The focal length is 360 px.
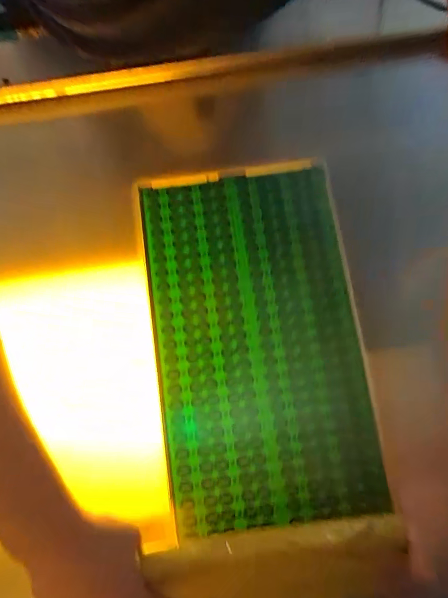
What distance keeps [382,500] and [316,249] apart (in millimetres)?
288

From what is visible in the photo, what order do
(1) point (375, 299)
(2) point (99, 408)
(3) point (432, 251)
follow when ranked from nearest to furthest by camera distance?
(3) point (432, 251) < (1) point (375, 299) < (2) point (99, 408)

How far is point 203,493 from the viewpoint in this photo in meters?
0.380

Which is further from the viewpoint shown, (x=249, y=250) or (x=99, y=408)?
(x=99, y=408)

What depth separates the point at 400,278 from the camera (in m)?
0.578

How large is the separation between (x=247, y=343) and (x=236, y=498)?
16.8 cm

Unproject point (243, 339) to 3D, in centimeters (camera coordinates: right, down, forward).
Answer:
(2.3, 4.8, 41.6)

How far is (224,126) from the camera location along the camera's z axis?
0.664 metres

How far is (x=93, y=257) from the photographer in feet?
2.125

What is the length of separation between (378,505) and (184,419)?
0.226m

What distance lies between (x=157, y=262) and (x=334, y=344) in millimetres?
233

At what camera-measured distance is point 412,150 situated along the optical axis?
0.574 metres

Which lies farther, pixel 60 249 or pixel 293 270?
pixel 60 249

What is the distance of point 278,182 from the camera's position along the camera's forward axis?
17.98 inches

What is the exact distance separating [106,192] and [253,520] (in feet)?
1.883

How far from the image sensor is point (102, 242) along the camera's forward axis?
2.160 ft

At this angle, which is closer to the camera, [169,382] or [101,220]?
[169,382]

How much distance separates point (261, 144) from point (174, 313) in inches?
16.76

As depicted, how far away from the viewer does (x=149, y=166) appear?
26.75 inches

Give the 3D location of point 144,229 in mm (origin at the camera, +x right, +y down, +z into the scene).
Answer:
(-99, -85, 446)

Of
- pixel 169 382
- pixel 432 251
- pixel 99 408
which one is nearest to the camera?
pixel 169 382

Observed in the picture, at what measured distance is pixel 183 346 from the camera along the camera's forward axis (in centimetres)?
42.0

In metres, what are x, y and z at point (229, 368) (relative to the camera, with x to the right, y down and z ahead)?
(0.007, 0.080, 0.407)
